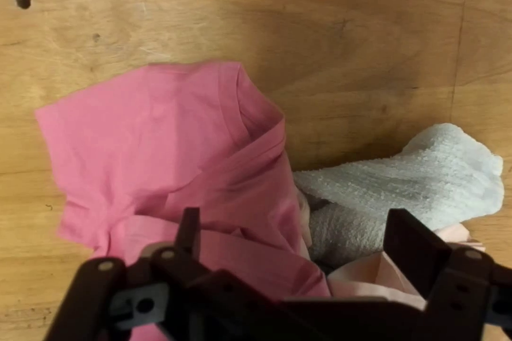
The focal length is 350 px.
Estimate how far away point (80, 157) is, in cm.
24.6
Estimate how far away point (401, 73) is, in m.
0.243
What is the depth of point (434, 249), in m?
0.125
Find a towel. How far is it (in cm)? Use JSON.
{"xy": [435, 184], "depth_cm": 20.9}
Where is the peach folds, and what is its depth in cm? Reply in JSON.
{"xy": [362, 270], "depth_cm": 22.9}
